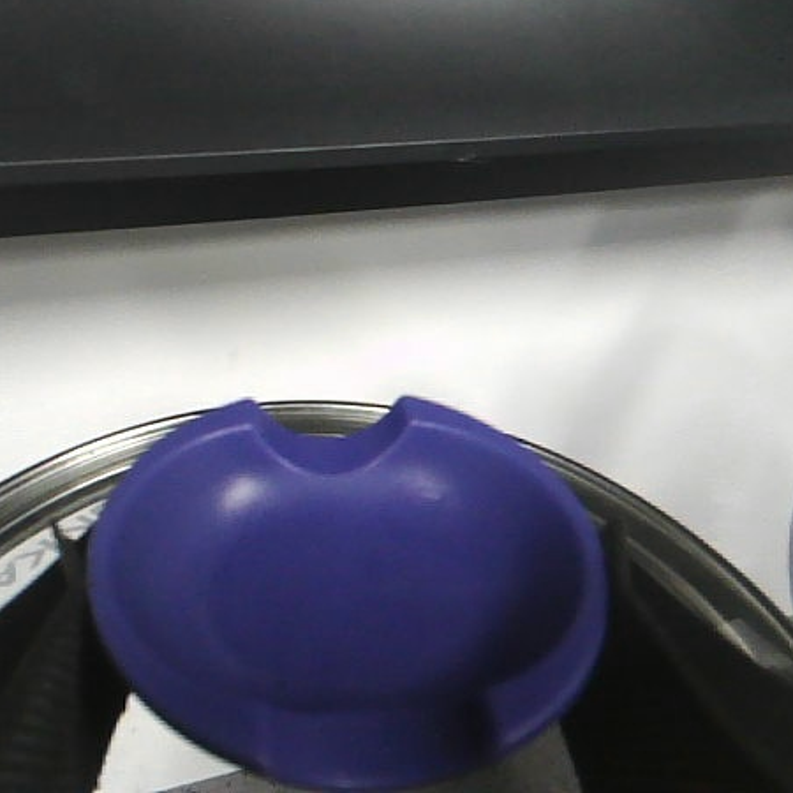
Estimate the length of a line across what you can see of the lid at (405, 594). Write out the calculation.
Real span ≈ 6.1 cm
Endpoints: (90, 601), (607, 590)
Span in pixels = √((607 - 90)² + (601 - 590)²) = 517 px
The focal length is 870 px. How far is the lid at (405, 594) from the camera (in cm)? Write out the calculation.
Distance from the camera = focal length × real span / span in pixels = 870 × 6.1 / 517 = 10.3 cm
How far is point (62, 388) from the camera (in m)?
0.329
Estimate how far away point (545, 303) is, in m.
0.392
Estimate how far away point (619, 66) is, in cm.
30.5
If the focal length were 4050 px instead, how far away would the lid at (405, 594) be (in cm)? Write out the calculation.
Distance from the camera = focal length × real span / span in pixels = 4050 × 6.1 / 517 = 47.8 cm
